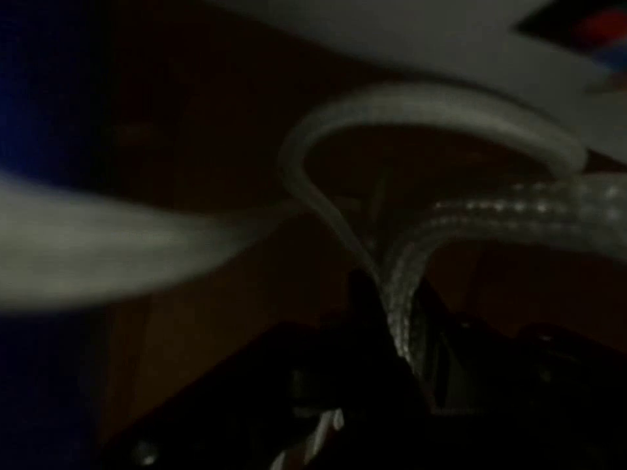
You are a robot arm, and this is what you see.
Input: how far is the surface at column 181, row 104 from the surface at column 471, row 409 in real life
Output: 181 mm
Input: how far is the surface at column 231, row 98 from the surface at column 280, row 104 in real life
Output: 23 mm
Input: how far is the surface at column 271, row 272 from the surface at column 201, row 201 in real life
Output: 55 mm
